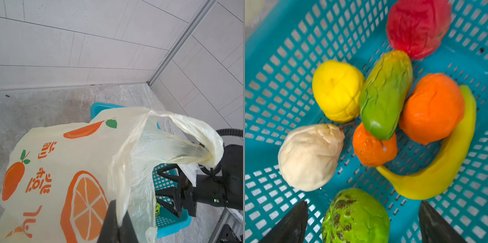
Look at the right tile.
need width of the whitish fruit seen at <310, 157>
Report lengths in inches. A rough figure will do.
3 in
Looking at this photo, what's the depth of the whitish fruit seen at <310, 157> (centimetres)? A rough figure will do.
14 cm
